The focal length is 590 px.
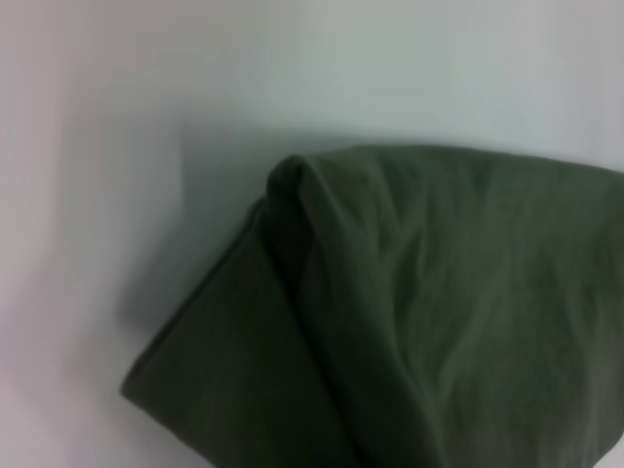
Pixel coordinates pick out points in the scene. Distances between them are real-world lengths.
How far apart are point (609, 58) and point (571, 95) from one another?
0.331ft

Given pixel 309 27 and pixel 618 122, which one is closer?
pixel 309 27

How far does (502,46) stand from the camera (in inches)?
13.36

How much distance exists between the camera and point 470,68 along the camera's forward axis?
0.312 m

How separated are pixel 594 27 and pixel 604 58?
0.028 meters

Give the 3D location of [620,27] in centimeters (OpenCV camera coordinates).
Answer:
(26.8, -17.8, 50.8)

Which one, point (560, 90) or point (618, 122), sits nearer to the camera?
point (560, 90)

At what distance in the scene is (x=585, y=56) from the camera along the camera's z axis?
43.9cm

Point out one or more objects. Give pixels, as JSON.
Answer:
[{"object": "white table", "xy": [89, 195]}]

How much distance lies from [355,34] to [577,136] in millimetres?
246

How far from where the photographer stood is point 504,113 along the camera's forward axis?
33.8 centimetres

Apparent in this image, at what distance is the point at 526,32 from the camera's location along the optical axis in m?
0.365

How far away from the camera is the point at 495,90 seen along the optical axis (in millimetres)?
332

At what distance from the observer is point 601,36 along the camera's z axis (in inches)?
18.41

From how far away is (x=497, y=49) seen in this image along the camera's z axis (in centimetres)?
33.5

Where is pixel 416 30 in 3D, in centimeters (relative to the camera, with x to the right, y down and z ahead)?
(5.2, -9.6, 27.7)

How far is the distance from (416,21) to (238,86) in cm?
11.5
